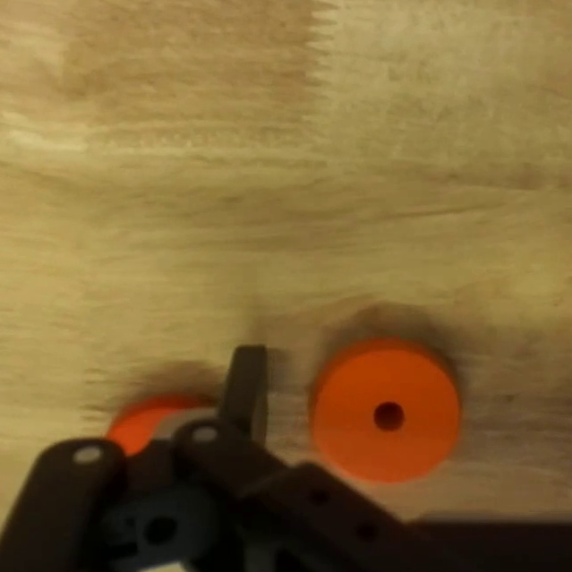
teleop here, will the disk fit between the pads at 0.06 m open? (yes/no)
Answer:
yes
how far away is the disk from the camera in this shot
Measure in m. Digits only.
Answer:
0.158
